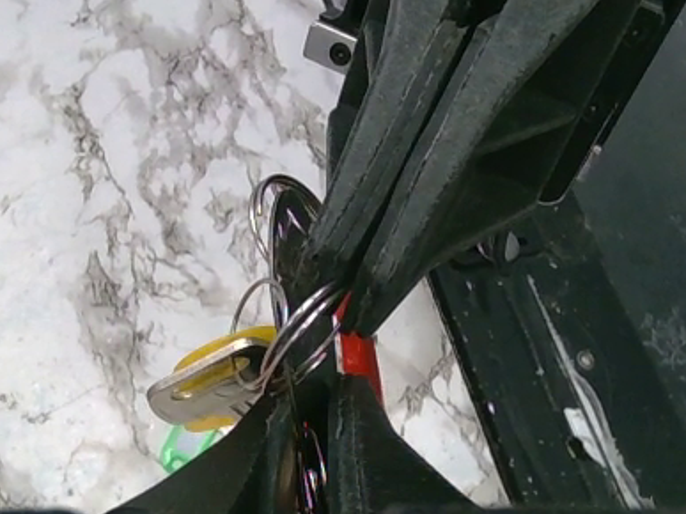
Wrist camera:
Q1. depth from camera for the spot at (426, 116)
Measure in centimeters. Just the number.
A1. 11.3

Q2. depth from camera for the spot at (500, 451)
Measure in centimeters. Just the number.
A2. 40.9

Q3. depth from camera for the spot at (265, 121)
Measure in centimeters. Just the number.
A3. 51.7

Q4. depth from camera for the spot at (465, 371)
Measure in centimeters. Just the number.
A4. 43.5

Q5. depth from camera for the spot at (162, 504)
Measure in centimeters. Just the number.
A5. 7.8

Q6. depth from camera for the spot at (270, 123)
Measure in centimeters. Just the number.
A6. 51.7

Q7. the depth at the spot at (594, 68) (centimeters)? Just the number.
A7. 14.9

Q8. What's the spatial distance between the spot at (162, 504) and the spot at (465, 371) (centimeters)? Just the number.
A8. 37.3

